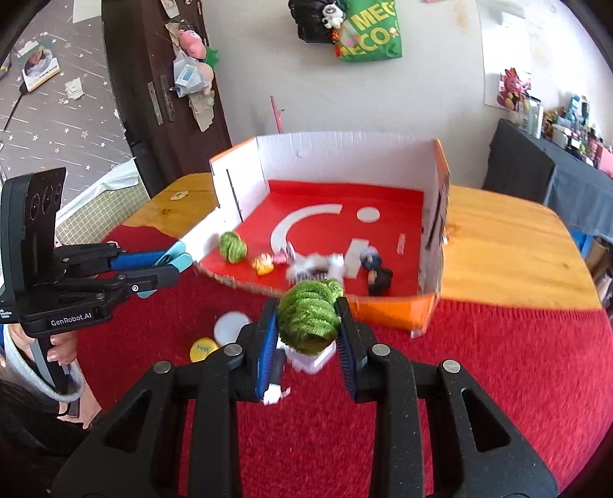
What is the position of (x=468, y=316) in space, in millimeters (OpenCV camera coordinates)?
(155, 69, 177)

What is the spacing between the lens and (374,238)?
28.1 cm

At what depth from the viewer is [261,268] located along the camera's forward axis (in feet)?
0.812

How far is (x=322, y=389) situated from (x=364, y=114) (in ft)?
4.458

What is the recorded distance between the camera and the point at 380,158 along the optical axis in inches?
11.75

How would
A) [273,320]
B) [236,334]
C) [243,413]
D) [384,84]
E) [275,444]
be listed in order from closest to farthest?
[273,320]
[275,444]
[243,413]
[236,334]
[384,84]

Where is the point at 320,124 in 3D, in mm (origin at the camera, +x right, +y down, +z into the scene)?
(97, -739, 1329)

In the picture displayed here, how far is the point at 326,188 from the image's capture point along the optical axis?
360 millimetres

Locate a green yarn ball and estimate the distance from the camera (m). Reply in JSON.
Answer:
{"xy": [309, 317], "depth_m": 0.097}

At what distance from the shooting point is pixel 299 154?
1.140 feet

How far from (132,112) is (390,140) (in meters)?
3.048

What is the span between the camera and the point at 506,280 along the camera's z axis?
7.81 inches

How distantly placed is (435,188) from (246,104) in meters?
1.600

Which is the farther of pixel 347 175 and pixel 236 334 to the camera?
pixel 347 175

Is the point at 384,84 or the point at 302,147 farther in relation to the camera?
the point at 384,84

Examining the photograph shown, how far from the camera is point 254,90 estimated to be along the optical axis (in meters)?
1.332

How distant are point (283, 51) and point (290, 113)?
0.433 metres

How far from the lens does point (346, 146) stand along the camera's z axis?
312 millimetres
